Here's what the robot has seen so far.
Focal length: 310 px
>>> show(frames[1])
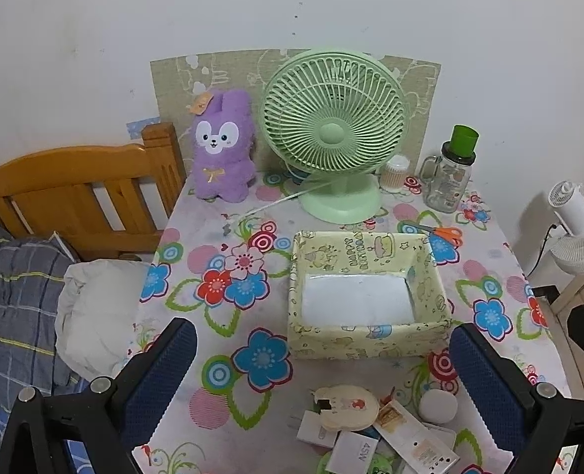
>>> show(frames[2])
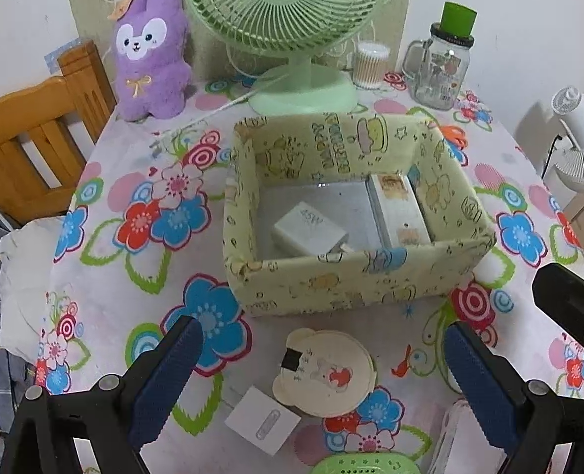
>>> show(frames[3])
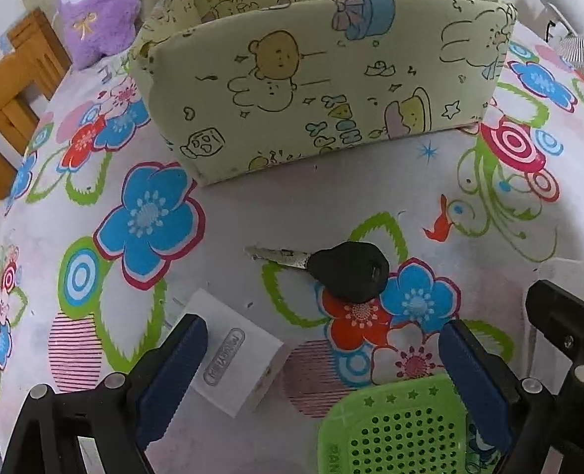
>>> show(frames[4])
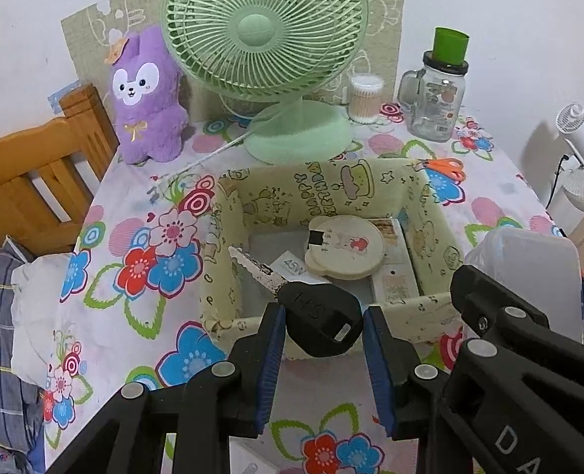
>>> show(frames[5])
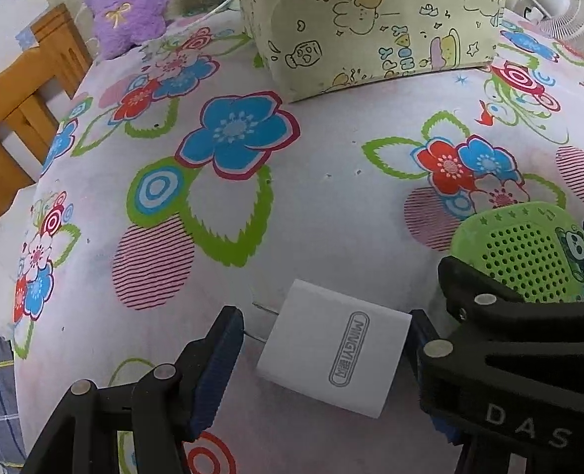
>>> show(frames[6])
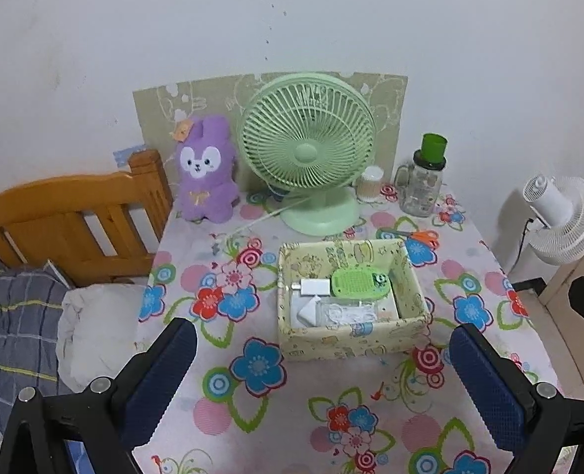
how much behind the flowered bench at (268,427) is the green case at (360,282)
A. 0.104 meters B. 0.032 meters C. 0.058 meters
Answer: A.
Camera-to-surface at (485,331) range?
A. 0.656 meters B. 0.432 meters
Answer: B.
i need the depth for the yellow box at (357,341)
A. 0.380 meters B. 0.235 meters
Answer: A.
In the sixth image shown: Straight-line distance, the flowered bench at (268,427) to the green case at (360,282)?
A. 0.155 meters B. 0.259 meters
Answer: B.
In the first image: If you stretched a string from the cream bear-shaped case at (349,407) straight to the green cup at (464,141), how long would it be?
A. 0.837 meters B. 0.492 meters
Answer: B.
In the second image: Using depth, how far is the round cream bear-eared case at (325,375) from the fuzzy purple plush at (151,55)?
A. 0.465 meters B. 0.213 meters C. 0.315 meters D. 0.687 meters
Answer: A.
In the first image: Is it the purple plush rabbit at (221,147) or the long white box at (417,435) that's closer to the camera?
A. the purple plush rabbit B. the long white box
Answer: B.
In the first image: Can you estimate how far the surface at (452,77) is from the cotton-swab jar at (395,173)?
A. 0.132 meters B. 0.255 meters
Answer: B.
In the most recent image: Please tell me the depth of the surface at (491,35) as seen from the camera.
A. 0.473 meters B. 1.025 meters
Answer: A.
